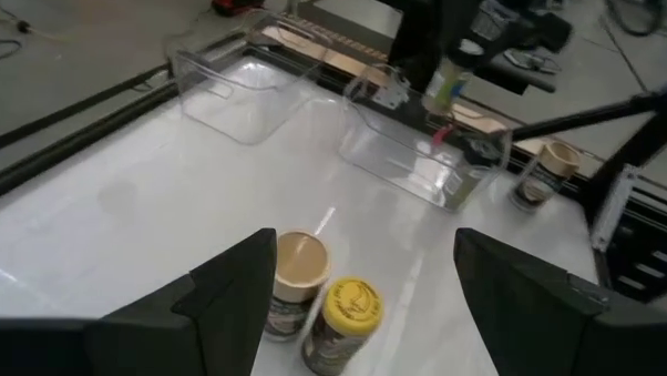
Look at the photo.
Query: On the wrist camera, does the arm need to shift up or down to be pointed dead at the tan lid located at (303, 255)?
[A] down
[B] up
Result: [A]
Query: On the wrist camera, does the arm need to shift up or down to be pointed dead at the yellow lid located at (351, 311)?
[A] up
[B] down
Result: [B]
Query: Along the gripper's pointing direction, would the yellow lid located at (351, 311) lie beyond a 9 cm advance?
[A] Yes
[B] No
Result: [A]
Query: I need to line up with the tan lid located at (303, 255). How far sideways?
[A] right 3.8 cm
[B] left 3.8 cm
Result: [B]
